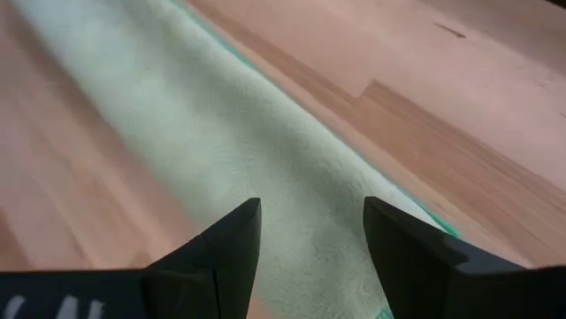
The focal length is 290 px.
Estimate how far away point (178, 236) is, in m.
0.18
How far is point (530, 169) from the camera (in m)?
0.13
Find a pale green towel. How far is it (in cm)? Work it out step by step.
Pixel: (233, 144)
Endpoints: (171, 187), (263, 77)
Apparent size = √((263 - 171)² + (187 - 77)²) = 143 px
True size ≈ 9.1 cm
Distance = focal length × true size / apparent size = 290 × 9.1 / 143 = 18.5 cm
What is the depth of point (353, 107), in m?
0.15
